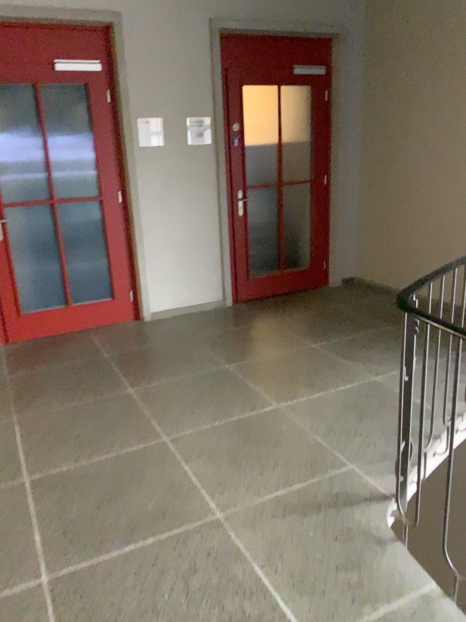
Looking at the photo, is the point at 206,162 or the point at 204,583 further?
the point at 206,162

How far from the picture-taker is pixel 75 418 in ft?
9.78

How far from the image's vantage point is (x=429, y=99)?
4.30 metres

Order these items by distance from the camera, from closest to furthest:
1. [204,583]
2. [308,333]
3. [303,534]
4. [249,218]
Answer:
[204,583] → [303,534] → [308,333] → [249,218]

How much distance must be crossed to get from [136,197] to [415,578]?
3500mm

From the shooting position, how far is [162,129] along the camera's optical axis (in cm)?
432

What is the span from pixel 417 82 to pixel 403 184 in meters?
0.86

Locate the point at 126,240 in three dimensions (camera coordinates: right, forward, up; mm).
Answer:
(-916, 4469, 550)

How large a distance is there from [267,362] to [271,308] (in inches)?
49.6

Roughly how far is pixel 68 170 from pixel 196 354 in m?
1.81

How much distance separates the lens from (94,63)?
400 centimetres

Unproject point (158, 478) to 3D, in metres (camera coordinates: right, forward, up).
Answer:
(-0.34, 2.39, -0.81)

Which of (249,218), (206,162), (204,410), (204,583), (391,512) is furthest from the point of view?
(249,218)

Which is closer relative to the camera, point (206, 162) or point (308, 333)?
point (308, 333)

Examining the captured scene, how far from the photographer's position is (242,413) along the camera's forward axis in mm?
2938

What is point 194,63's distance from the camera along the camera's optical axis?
4.31 meters

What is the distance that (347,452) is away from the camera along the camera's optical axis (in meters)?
2.52

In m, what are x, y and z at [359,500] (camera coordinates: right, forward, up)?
(0.54, 2.18, -0.83)

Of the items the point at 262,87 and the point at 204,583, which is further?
the point at 262,87

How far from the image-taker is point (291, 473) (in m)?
2.37

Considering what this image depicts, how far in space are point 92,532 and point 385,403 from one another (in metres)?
1.74

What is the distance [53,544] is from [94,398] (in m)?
1.27

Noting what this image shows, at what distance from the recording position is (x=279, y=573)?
1816mm
